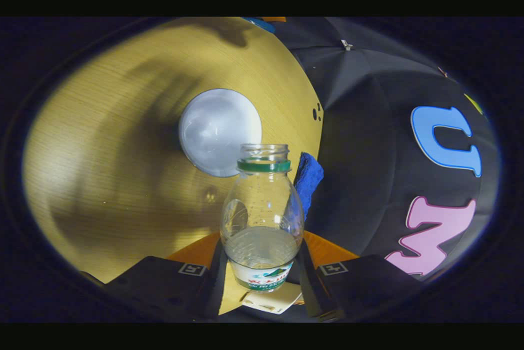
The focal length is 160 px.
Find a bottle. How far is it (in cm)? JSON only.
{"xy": [263, 219], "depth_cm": 9.8}
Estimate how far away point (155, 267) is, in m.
0.068
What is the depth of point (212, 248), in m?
0.108
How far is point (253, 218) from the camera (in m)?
0.098
